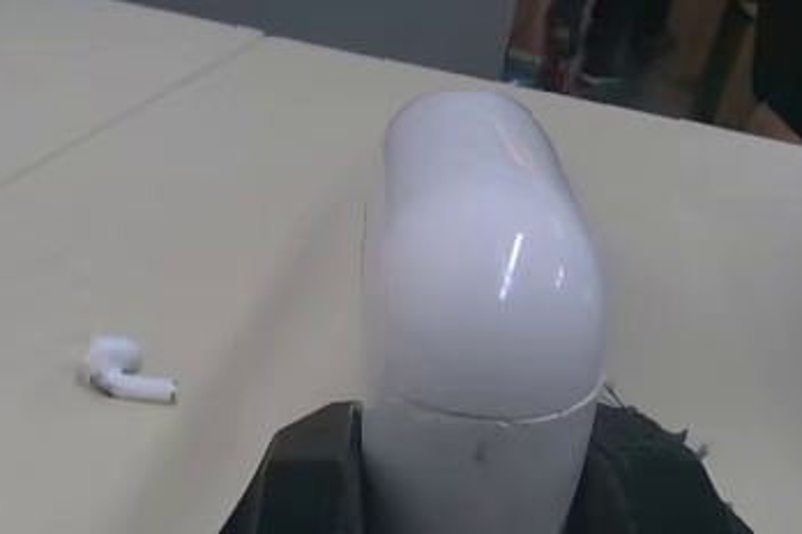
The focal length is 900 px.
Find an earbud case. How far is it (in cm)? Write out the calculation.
Pixel: (482, 408)
Opposite edges: (370, 353), (605, 358)
Size in pixels = √((605 - 370)² + (358 - 353)²) = 235 px
True size ≈ 1.9 cm
Depth = focal length × true size / size in pixels = 900 × 1.9 / 235 = 7.3 cm
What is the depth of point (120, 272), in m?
0.31
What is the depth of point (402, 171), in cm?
8.2
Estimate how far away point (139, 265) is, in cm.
31.5
